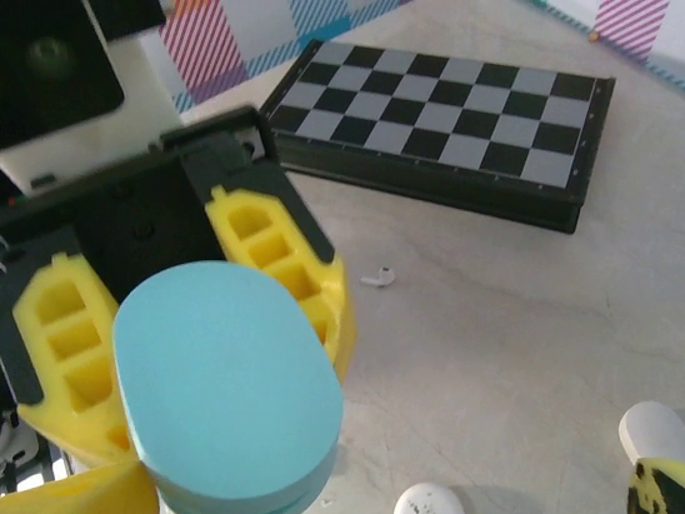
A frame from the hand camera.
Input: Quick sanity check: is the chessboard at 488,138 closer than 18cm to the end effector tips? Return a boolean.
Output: false
